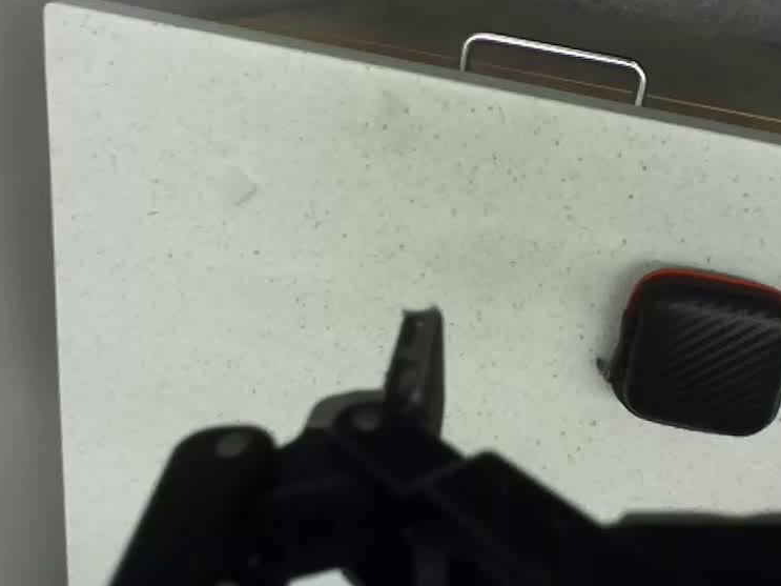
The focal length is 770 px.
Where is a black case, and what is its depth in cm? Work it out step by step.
Position in the image: (707, 359)
Edges: (683, 429), (725, 274)
Apparent size = √((725 − 683)² + (429 − 274)²) = 161 px
Real size ≈ 7.2 cm
Distance = focal length × real size / apparent size = 770 × 7.2 / 161 = 34.4 cm
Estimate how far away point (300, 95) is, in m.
0.348
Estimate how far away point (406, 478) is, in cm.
9.9
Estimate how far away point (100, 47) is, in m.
0.354
